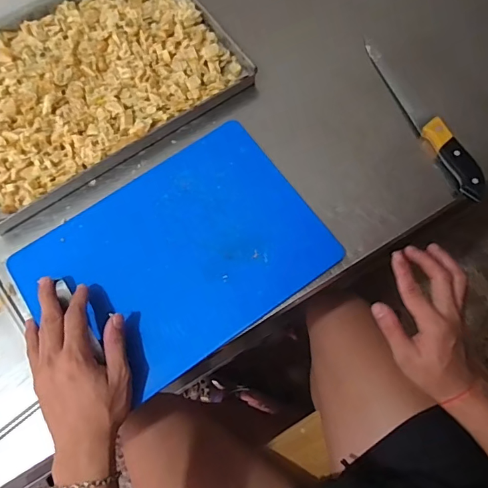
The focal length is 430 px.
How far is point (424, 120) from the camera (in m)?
0.56
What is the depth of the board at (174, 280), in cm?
51.8
